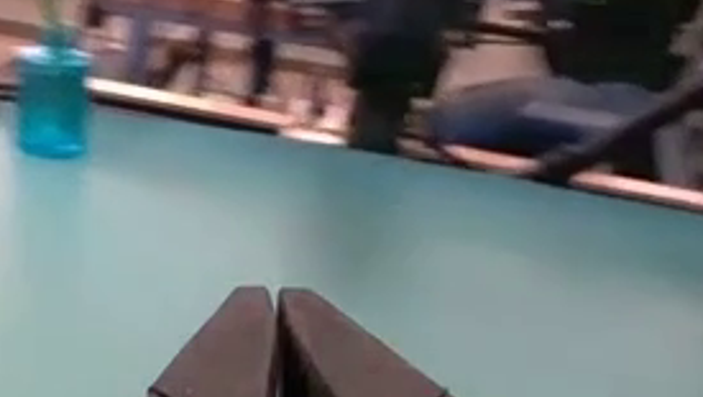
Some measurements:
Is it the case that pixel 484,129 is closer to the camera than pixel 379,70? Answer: no
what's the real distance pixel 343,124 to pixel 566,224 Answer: about 22.7 cm
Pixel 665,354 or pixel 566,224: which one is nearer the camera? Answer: pixel 665,354
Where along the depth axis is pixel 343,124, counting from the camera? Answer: about 83.0 cm
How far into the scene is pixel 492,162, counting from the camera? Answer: about 84.4 cm
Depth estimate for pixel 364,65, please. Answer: about 73.6 cm
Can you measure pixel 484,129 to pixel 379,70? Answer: about 153.1 cm
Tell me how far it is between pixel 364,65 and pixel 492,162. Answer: about 18.3 cm
